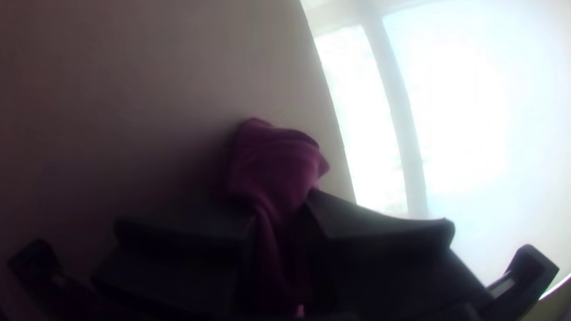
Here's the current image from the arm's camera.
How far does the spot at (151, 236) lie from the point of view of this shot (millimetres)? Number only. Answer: 38
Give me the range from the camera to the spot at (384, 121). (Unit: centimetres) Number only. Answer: 52
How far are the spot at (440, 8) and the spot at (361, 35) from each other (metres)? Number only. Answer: 0.25
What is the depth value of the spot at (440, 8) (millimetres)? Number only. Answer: 384
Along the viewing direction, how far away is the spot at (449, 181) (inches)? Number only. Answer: 19
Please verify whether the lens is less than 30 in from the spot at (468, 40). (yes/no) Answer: yes
